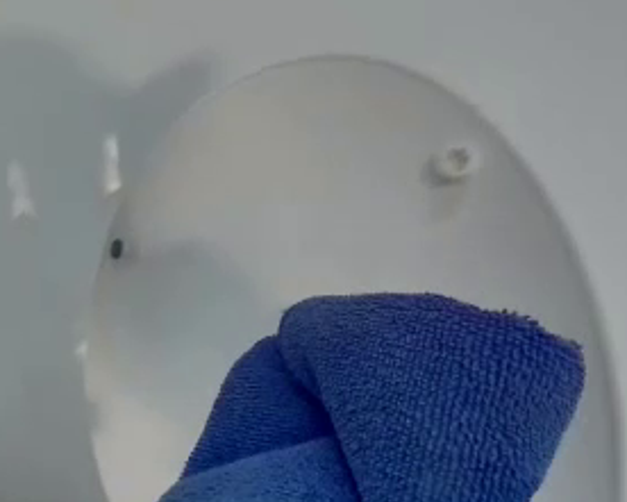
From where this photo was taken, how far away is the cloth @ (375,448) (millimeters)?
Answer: Looks like 67 millimeters.
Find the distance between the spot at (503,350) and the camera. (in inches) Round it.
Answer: About 3 inches from the camera.
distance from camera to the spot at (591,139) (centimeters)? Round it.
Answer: Somewhere near 34 centimeters.
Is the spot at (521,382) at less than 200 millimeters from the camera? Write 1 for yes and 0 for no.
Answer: 1
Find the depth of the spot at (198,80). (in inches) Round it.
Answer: About 26 inches from the camera.
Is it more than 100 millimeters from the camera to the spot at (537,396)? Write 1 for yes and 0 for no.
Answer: 0
